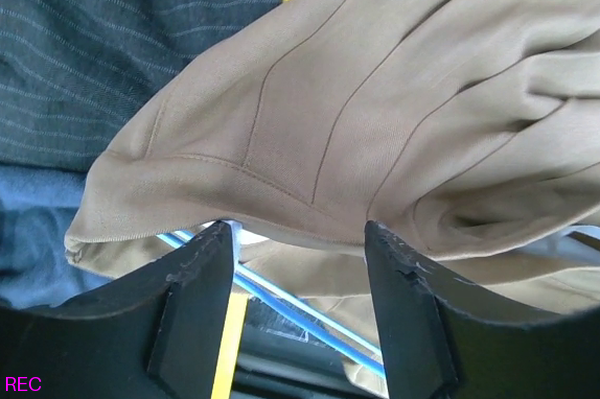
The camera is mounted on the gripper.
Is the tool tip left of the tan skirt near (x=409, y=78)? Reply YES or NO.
YES.

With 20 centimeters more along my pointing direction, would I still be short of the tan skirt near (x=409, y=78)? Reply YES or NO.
NO.

